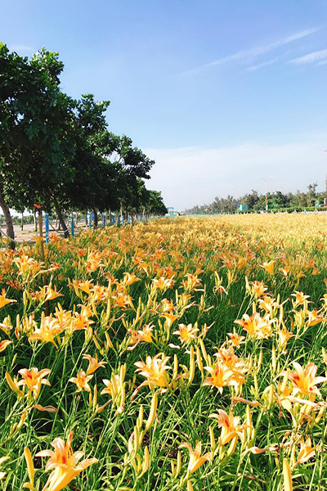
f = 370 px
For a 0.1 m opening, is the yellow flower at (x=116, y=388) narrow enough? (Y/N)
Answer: Y.
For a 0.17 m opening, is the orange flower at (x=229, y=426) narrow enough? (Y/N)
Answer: Y.
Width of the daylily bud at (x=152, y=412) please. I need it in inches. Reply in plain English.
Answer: To fit around the daylily bud at (x=152, y=412), the fingers should spread 0.6 in.
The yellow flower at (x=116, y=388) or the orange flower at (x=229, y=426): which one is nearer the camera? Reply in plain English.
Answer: Between the yellow flower at (x=116, y=388) and the orange flower at (x=229, y=426), the one closer to the camera is the orange flower.
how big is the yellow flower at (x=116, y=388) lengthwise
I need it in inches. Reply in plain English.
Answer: Physically, the yellow flower at (x=116, y=388) is about 4.2 in in length.
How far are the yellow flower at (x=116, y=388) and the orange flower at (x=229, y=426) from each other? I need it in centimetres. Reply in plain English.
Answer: Between the yellow flower at (x=116, y=388) and the orange flower at (x=229, y=426), the distance is 27.7 cm.
